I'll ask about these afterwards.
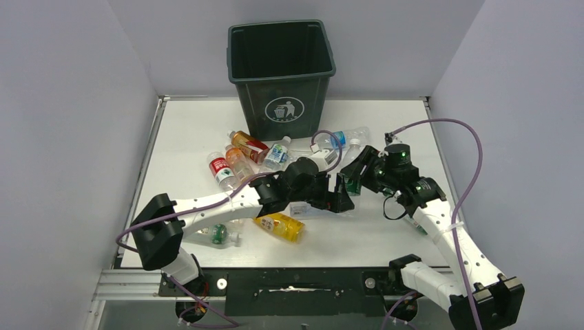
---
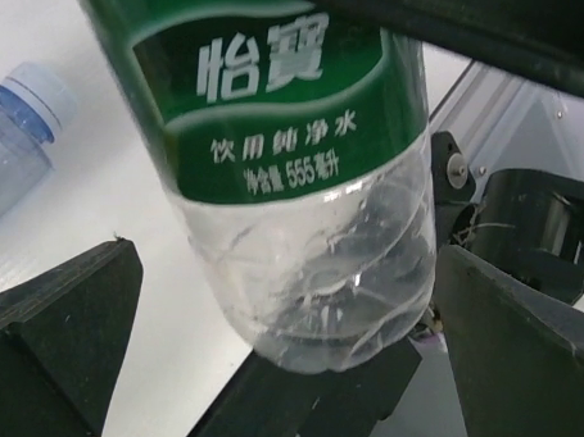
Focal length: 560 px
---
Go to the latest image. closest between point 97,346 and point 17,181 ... point 97,346
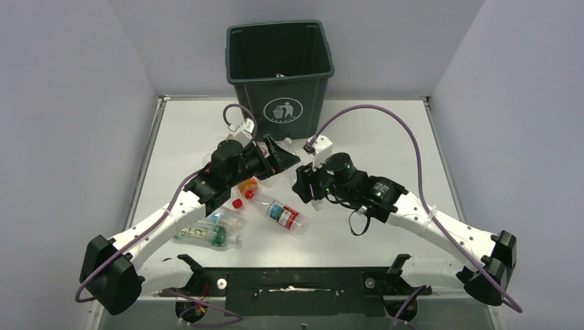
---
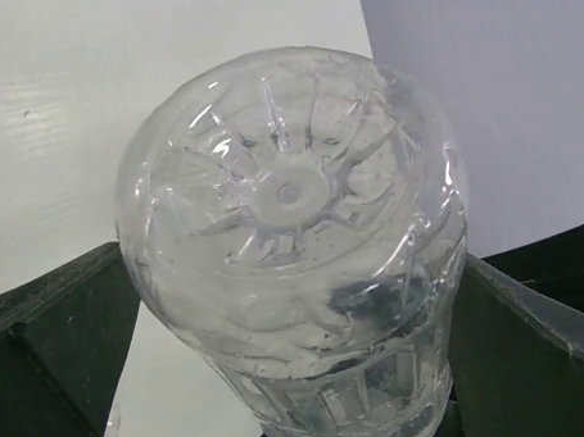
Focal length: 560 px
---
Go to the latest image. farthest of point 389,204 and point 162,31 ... point 162,31
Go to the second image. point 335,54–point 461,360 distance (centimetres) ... 7.2
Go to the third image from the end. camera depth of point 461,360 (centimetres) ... 12.3
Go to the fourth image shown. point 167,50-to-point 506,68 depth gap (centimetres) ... 25.0
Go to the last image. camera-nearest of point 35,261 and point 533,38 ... point 35,261
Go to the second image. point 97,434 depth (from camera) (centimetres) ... 12.8
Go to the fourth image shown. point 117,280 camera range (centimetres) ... 13.4
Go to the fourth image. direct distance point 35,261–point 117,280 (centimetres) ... 24.0
